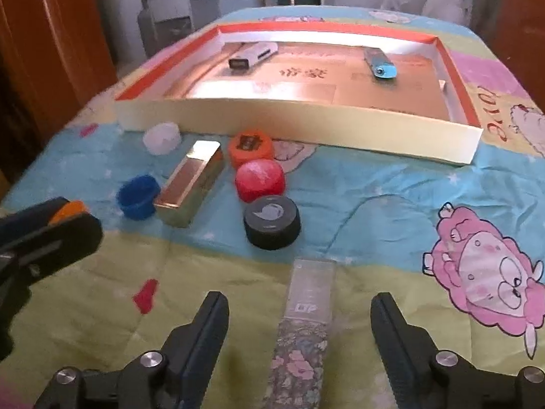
I want a half-size crop that excludes the part of the pastel cartoon cloth at (517, 224). Which half do I discard, right or left? Answer: Right
With x increasing toward the image's left edge, which of the orange cap at (251, 145) or the white cap at (162, 138) has the smaller x? Answer: The orange cap
If the aim is to nudge the white cap at (162, 138) so it ends up further from the black cap at (272, 226), should the gripper contact the white cap at (162, 138) on its left or right side from the camera's perspective? Answer: Right
If this photo were cut into a left photo and a right photo, which one, right or left, would the pastel cartoon cloth at (517, 224) mostly be missing from? Answer: Left
Which way should the gold bar slide to get closer to the centre of the photo, right or left? Answer: Right
